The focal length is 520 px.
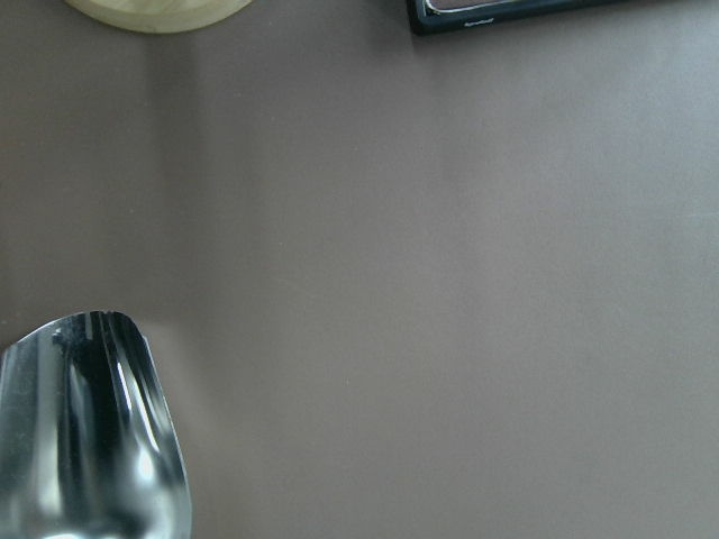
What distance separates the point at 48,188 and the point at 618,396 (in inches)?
13.40

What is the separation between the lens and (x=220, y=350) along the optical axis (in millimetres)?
288

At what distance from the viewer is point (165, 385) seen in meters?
0.287

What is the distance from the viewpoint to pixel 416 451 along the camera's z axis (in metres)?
0.301

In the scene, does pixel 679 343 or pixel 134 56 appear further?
pixel 679 343

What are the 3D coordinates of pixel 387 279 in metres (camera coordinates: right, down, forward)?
(0.015, 0.006, 0.292)

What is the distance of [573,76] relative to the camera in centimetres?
29.0

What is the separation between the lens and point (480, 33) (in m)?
0.284

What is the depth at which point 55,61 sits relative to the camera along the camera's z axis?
268 mm

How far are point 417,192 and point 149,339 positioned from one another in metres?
0.168

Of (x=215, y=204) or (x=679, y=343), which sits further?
(x=679, y=343)

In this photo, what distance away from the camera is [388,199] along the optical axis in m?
0.288

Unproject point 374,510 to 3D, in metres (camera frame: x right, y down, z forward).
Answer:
(0.008, 0.141, 0.302)

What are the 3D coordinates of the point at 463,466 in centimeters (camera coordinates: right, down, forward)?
(6.0, 11.6, 30.4)

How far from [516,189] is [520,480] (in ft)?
0.561

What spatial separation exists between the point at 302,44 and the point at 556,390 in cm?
24.2

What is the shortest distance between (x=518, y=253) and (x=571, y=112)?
8.4cm

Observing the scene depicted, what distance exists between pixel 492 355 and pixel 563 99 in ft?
0.492

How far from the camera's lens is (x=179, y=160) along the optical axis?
0.278 meters

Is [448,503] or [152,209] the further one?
[448,503]

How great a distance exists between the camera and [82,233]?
276 millimetres
